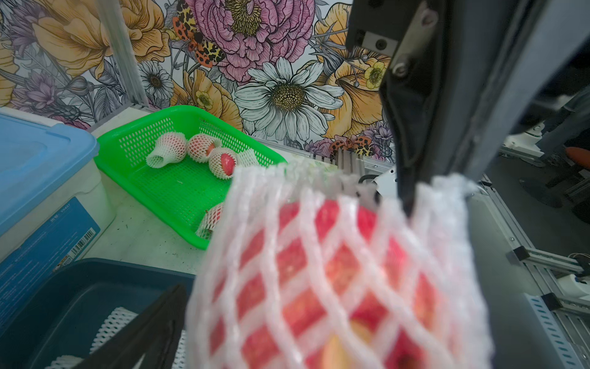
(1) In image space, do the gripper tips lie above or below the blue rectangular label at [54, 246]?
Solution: Below.
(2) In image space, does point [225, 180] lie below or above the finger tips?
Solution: Above.
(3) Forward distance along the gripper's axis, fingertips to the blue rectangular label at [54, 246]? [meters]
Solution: 0.169m.
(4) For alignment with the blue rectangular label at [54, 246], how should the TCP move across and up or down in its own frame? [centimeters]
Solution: 34.8cm left; 13.6cm down.
